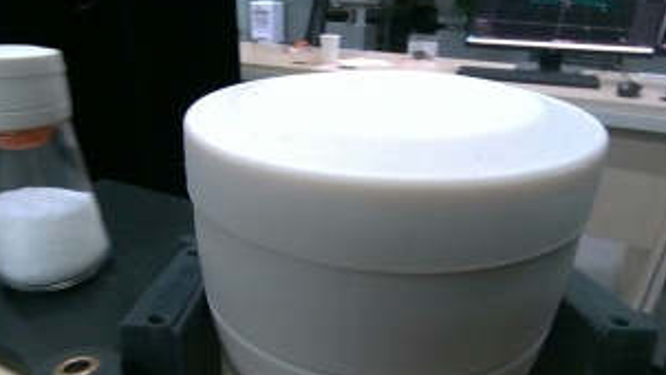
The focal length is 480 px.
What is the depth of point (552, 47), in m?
1.736
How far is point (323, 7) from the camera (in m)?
2.430
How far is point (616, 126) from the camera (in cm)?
134.0
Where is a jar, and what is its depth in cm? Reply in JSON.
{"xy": [393, 294], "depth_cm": 4.9}
